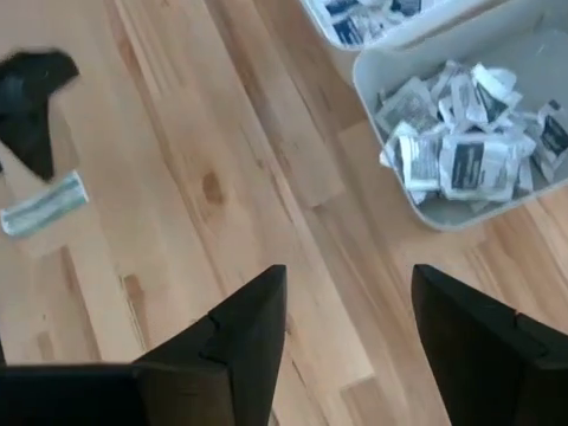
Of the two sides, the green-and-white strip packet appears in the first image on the left.
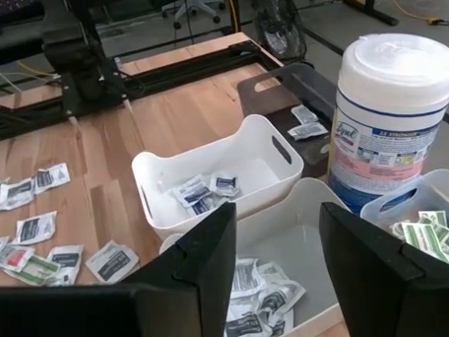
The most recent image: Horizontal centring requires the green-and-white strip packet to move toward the right.
